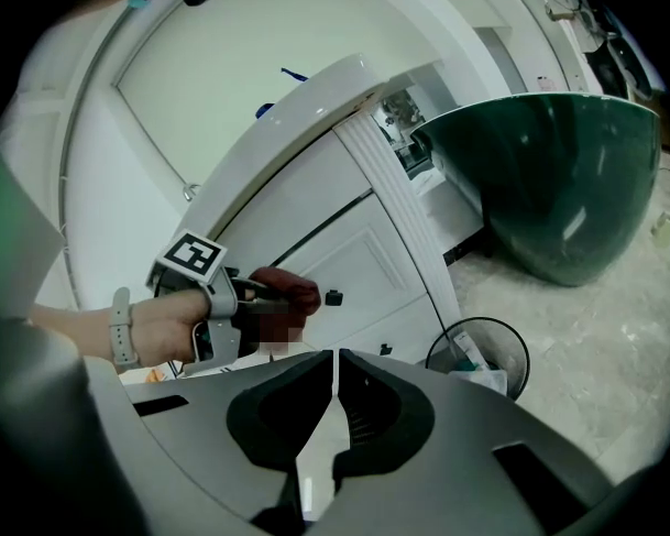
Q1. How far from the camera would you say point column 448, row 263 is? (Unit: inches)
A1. 29.4

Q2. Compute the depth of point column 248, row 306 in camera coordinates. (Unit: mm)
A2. 193

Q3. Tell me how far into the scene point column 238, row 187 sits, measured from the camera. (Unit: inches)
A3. 5.9

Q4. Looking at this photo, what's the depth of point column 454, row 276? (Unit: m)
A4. 0.687

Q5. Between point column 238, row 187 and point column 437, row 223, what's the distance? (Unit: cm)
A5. 74.4

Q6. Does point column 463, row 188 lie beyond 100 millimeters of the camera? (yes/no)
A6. Yes

